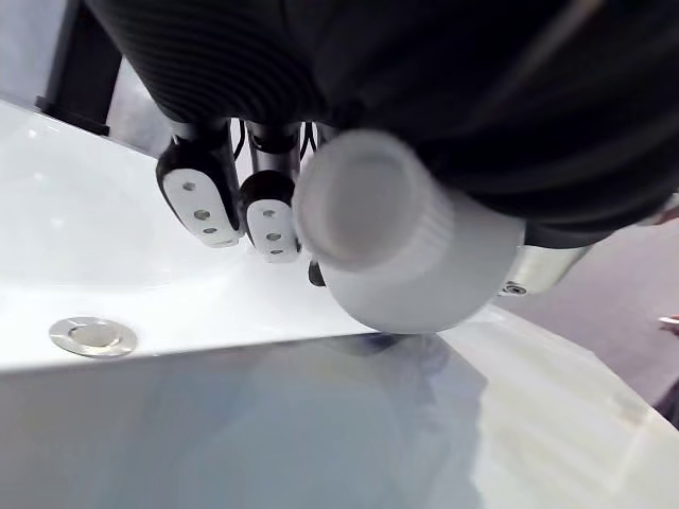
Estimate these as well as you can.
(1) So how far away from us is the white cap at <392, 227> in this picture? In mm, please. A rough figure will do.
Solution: Roughly 67 mm.
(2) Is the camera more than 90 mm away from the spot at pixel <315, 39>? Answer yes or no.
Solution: No.
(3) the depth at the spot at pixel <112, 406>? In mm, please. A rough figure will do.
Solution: Roughly 140 mm.
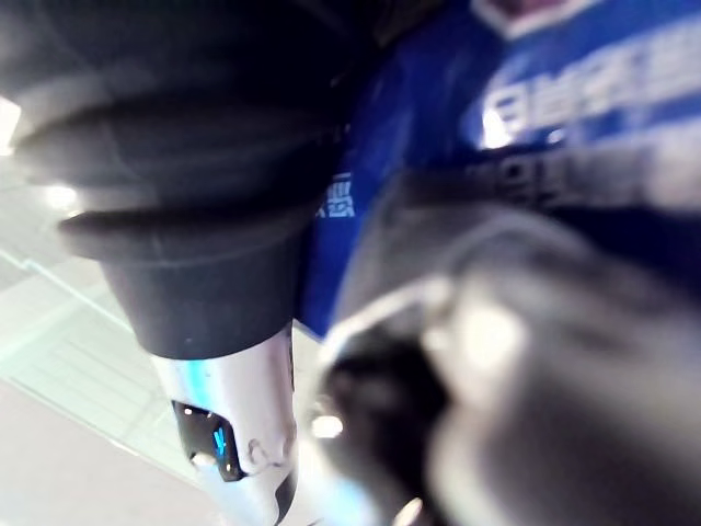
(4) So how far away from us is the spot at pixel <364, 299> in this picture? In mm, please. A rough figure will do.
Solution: Roughly 90 mm.
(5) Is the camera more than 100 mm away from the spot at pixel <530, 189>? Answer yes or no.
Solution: No.
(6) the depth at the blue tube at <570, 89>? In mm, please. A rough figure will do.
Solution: Roughly 70 mm.
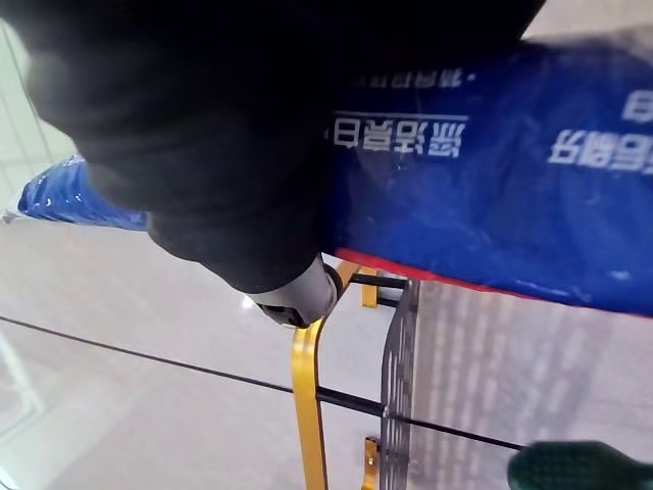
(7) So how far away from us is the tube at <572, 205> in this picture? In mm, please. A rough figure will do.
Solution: Roughly 52 mm.
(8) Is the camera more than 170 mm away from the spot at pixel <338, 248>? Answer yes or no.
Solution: No.
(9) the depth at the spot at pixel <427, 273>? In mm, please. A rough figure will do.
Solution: Roughly 68 mm.
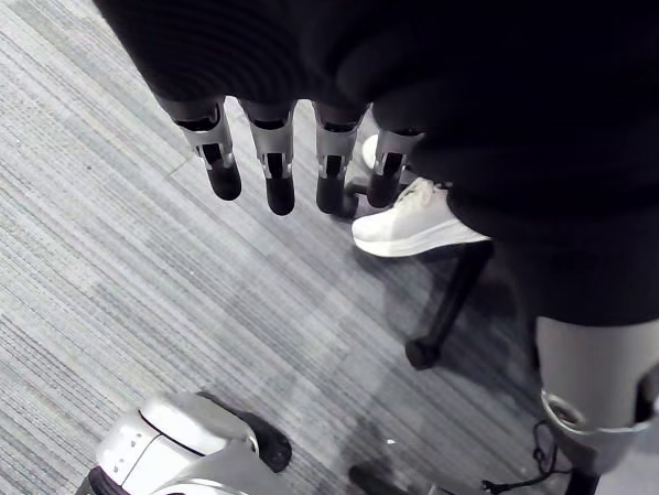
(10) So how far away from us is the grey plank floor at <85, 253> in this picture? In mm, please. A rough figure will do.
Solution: Roughly 605 mm.
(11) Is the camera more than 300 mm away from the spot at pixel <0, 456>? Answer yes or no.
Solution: Yes.
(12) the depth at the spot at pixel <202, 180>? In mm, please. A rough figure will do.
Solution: Roughly 689 mm.
